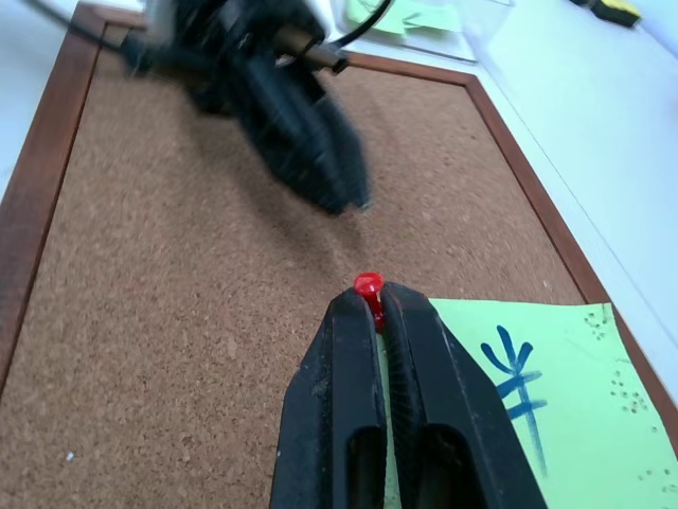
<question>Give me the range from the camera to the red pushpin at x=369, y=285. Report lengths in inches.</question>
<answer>I'd estimate 3.7in.</answer>
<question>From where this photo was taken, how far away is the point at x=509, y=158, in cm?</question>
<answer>28.8cm.</answer>
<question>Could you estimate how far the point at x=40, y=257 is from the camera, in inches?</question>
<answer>6.2in from the camera.</answer>
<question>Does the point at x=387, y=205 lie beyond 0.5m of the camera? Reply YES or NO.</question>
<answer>NO</answer>
